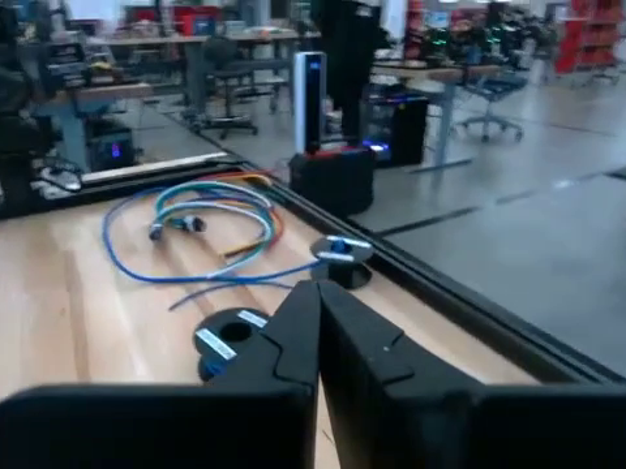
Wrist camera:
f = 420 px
From where the picture was taken, the point at (384, 218) is about 2.58 m away.
The camera depth at the point at (500, 115) is 4.83 m.
In the comparison between the point at (419, 302) and the point at (612, 283), the closer to the camera is the point at (419, 302).
In this image, the depth of the point at (412, 167) is roughly 3.47 m.
In the depth comparison of the point at (502, 81) and the point at (536, 104), the closer one is the point at (502, 81).
The point at (419, 302) and the point at (412, 167) are 3.17 m apart.
